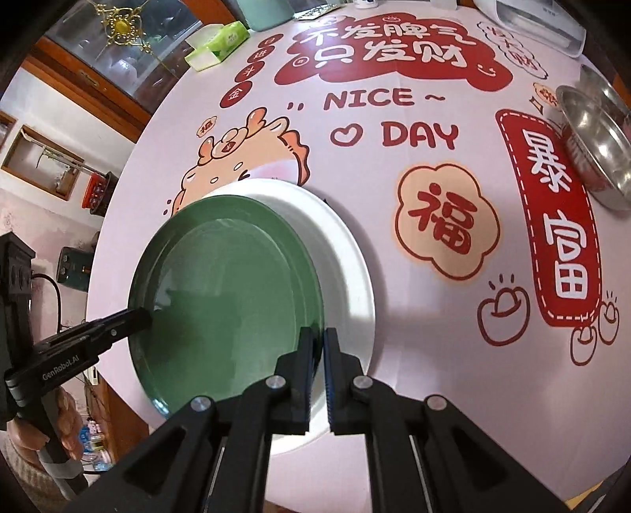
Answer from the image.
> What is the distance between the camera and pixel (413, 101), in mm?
179
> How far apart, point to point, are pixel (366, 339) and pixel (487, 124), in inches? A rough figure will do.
9
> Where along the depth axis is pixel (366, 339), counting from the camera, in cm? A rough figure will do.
14
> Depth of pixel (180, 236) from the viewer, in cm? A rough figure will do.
17
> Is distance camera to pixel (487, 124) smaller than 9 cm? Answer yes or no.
No
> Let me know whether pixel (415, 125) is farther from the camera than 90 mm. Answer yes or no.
Yes
